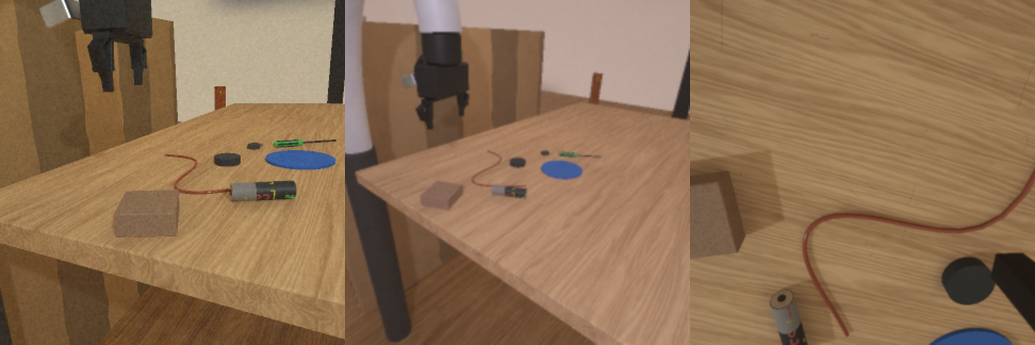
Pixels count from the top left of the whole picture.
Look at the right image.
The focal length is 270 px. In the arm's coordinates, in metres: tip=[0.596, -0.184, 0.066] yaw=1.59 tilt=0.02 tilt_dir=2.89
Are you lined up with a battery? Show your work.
Battery: pixel (788, 318)
Where the gripper would land: (821, 151)
Gap right in the image ≈ -0.029 m
Gap up in the image ≈ -0.135 m
Image right, in the arm's axes = (cos(yaw), sin(yaw)) = (cos(1.59), sin(1.59)) = (-0.019, 1.000)
Image up, in the arm's axes = (-sin(yaw), cos(yaw)) = (-1.000, -0.019)
Move = gap right × image right + gap up × image up = -0.029 × (-0.019, 1.000) + (-0.135) × (-1.000, -0.019) = (0.136, -0.026) m
Target = tip + move = (0.596, -0.184) + (0.136, -0.026) = (0.732, -0.210) m
Length of the move = √(0.136² + (-0.026)²) = 0.138 m
Lined up (within 0.02 m)? 0.138 ≥ 0.02, so no
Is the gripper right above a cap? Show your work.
Cap: pixel (968, 281)
Where the gripper would land: (821, 151)
Gap right in the image ≈ 0.122 m
Gap up in the image ≈ -0.109 m
Image right, in the arm's axes = (cos(yaw), sin(yaw)) = (cos(1.59), sin(1.59)) = (-0.019, 1.000)
Image up, in the arm's axes = (-sin(yaw), cos(yaw)) = (-1.000, -0.019)
Move = gap right × image right + gap up × image up = 0.122 × (-0.019, 1.000) + (-0.109) × (-1.000, -0.019) = (0.107, 0.124) m
Target = tip + move = (0.596, -0.184) + (0.107, 0.124) = (0.703, -0.060) m
Length of the move = √(0.107² + 0.124²) = 0.164 m
Lined up (within 0.02 m)? 0.164 ≥ 0.02, so no
